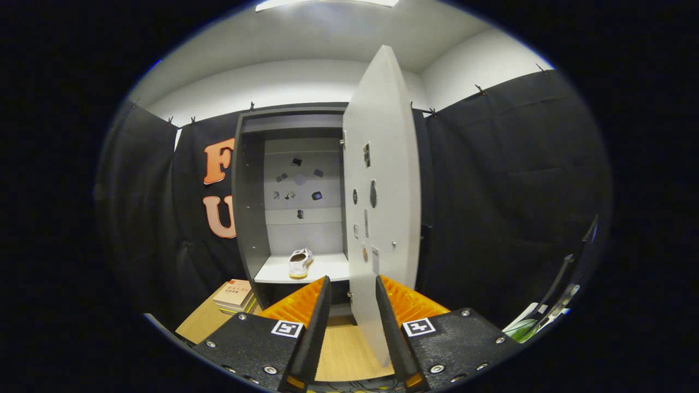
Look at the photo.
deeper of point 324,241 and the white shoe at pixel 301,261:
Point 324,241
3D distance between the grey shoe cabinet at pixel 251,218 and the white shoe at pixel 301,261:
9.6 inches
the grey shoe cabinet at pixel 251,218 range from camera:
21.8 inches
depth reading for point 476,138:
31.0 inches
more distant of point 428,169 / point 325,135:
Point 428,169
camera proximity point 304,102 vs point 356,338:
Point 356,338
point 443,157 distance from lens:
41.7 inches
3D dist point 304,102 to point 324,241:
39.5 inches
